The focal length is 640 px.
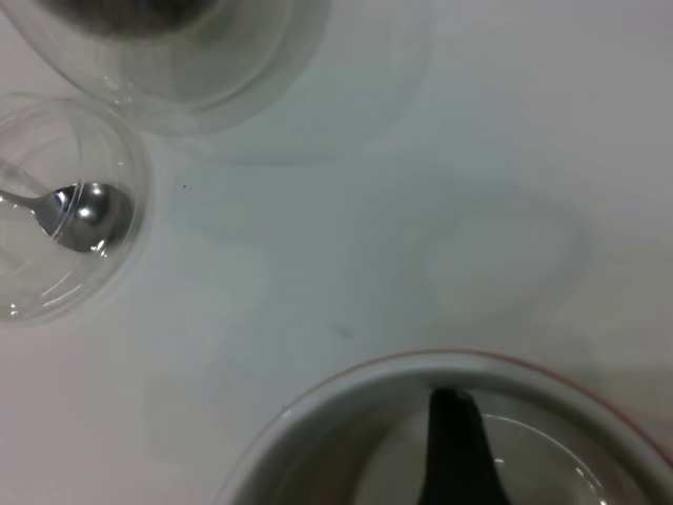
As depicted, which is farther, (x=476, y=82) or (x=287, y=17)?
(x=287, y=17)

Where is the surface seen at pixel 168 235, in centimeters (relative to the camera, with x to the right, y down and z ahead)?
(-4.4, -0.6, 17.6)

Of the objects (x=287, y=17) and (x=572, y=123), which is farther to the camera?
(x=287, y=17)

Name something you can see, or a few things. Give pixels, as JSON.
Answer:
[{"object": "white inner wall", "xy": [315, 411]}]

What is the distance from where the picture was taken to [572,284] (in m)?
0.142

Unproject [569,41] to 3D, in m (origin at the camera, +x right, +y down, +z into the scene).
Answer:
(0.058, -0.053, 0.157)

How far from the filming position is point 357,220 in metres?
0.160

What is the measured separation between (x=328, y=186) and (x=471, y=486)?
0.092 meters

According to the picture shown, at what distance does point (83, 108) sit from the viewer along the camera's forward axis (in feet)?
0.646

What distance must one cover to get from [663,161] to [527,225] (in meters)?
0.032

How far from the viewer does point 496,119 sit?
6.19 inches

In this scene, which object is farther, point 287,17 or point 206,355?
point 287,17

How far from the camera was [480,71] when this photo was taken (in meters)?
0.162

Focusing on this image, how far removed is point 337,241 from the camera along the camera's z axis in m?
0.160

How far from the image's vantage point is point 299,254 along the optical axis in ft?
0.533

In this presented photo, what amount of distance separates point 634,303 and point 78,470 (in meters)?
0.140

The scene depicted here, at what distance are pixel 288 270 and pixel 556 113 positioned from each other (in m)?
0.075

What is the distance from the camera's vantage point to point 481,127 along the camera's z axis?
0.518 ft
